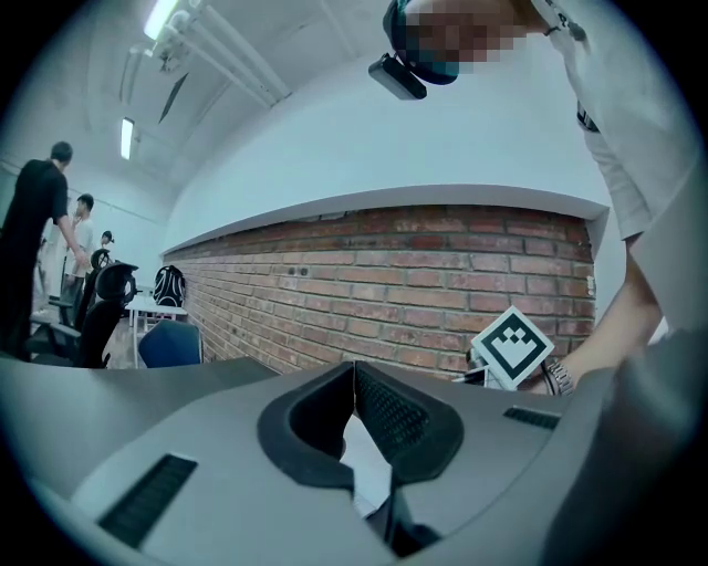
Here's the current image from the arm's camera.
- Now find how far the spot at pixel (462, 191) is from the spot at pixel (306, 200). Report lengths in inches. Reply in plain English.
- Straight-line distance, the spot at pixel (306, 200) to the spot at pixel (462, 191): 20 inches.
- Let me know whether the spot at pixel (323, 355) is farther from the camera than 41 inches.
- No.
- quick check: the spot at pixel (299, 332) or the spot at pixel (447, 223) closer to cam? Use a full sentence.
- Measured from the camera, the closer of the spot at pixel (299, 332) and the spot at pixel (447, 223) is the spot at pixel (447, 223).
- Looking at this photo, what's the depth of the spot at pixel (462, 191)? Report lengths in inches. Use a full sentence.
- As far as I can tell, the spot at pixel (462, 191) is 15 inches from the camera.
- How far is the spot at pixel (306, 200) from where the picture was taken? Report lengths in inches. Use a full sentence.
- The camera is separated from the spot at pixel (306, 200) by 22 inches.
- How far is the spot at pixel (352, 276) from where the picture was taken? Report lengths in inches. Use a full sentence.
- Relative to the camera, the spot at pixel (352, 276) sits at a depth of 23 inches.
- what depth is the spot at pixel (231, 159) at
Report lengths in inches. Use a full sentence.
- The camera is separated from the spot at pixel (231, 159) by 44 inches.
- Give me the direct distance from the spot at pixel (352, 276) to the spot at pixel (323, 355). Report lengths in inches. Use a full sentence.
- The distance from the spot at pixel (352, 276) to the spot at pixel (323, 355) is 12 inches.
